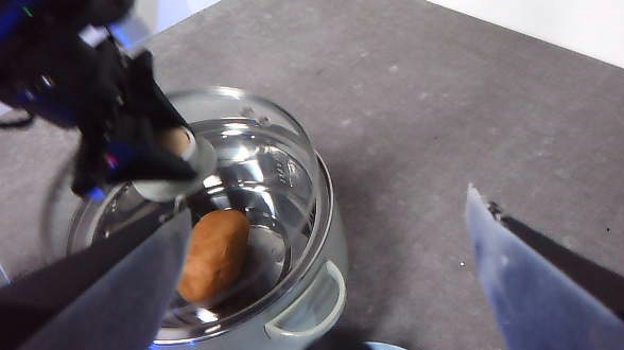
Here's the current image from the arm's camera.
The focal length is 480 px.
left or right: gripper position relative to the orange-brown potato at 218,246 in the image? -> Right.
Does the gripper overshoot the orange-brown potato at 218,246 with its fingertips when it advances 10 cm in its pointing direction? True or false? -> False.
